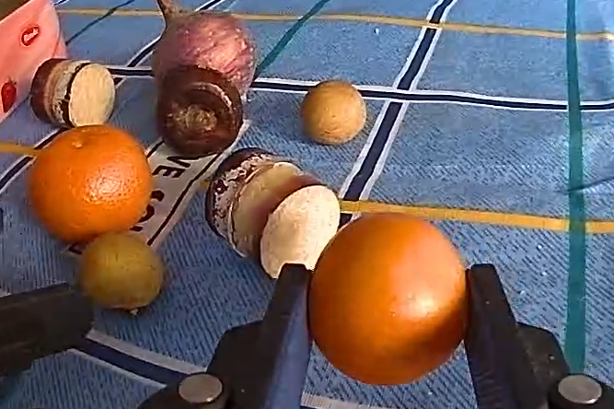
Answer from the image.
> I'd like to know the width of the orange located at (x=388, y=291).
About 31 mm.
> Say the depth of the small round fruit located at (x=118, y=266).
About 152 mm.
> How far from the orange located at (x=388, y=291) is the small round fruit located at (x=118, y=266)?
About 94 mm.
